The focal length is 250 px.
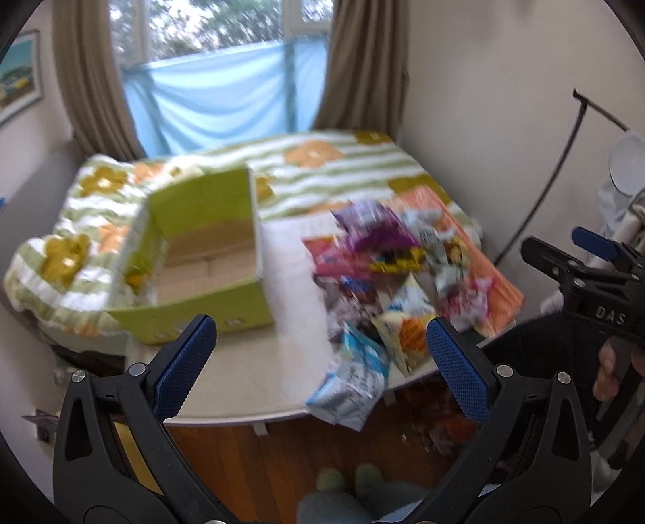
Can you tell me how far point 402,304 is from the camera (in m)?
0.35

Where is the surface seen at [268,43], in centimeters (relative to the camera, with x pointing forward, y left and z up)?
(109.0, 33.4, 123.7)

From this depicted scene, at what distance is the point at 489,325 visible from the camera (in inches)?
13.93

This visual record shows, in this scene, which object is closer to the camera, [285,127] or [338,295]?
[338,295]

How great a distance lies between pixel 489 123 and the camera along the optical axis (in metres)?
0.73

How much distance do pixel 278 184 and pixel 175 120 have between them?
37.20 inches

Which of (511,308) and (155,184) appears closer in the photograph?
(511,308)

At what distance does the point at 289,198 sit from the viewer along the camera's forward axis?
97.8 centimetres

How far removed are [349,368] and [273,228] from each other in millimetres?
395

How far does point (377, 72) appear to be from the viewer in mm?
1219

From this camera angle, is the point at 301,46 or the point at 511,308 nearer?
the point at 511,308

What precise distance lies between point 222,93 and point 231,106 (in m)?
0.11

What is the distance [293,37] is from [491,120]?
3.947ft

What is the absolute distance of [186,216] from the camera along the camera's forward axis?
20.84 inches

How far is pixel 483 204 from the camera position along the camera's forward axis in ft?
2.81

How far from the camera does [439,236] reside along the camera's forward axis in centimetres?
47.0

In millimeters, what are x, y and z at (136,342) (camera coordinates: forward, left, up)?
(339, 347, -172)
